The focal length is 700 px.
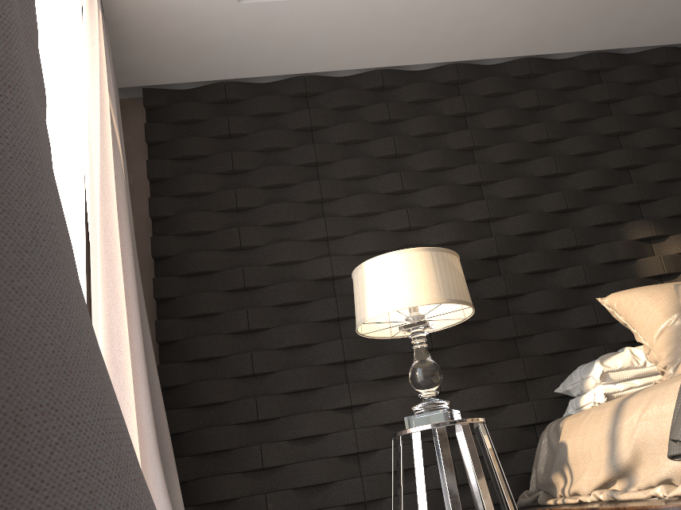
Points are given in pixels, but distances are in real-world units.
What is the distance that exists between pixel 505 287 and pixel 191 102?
1.78 meters

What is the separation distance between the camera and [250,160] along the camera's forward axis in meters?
3.45

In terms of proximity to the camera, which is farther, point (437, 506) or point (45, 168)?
point (437, 506)

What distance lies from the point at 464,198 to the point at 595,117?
88 centimetres

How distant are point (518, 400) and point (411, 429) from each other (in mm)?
879

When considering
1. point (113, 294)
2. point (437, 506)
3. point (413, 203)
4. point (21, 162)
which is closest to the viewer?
point (21, 162)

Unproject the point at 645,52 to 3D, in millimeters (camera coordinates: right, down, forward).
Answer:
(1691, -1128, 3755)

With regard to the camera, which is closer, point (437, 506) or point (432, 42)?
point (437, 506)

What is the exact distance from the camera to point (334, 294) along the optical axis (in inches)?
128

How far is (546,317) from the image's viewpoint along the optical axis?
3223mm

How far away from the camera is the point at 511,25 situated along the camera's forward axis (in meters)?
3.43

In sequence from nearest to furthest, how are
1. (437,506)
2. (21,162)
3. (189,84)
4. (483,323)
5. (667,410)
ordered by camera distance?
(21,162) < (667,410) < (437,506) < (483,323) < (189,84)

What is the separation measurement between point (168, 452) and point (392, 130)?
1.87 meters

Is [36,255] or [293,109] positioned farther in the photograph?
[293,109]

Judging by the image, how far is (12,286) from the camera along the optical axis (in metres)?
0.38

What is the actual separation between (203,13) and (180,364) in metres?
1.53

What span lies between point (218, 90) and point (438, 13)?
115 cm

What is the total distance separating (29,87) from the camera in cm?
45

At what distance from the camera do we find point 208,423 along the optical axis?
3.03 meters

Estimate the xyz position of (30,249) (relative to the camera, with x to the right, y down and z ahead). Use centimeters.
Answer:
(-17, 0, 40)

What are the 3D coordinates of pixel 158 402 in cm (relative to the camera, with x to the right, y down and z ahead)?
(-69, 57, 275)

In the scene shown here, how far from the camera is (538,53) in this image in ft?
12.1

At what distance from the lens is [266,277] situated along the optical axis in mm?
3249
